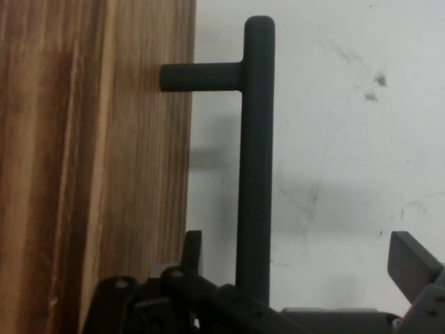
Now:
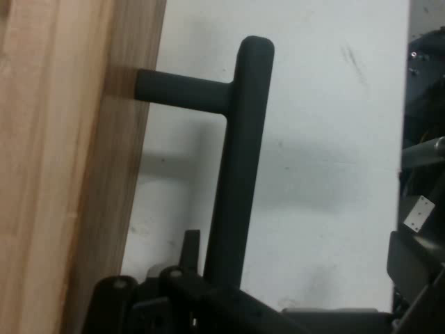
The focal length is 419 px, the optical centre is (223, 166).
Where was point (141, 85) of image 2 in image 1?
moved
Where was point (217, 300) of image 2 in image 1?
on the gripper
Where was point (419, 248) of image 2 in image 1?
on the gripper
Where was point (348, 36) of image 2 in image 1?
out of view
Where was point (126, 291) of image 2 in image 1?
on the gripper
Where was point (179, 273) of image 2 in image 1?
on the gripper
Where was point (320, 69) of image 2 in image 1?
out of view
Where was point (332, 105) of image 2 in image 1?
out of view
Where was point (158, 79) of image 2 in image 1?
moved
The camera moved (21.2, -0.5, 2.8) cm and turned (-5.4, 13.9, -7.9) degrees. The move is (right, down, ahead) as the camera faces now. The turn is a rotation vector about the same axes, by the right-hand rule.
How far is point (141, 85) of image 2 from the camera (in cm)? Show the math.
Match in image 1: it moved, so can't triangulate
Depth by eye ≈ 16.1 cm
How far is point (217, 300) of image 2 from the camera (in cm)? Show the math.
Match in image 1: it moves with the camera, so can't triangulate
Depth by eye ≈ 10.8 cm
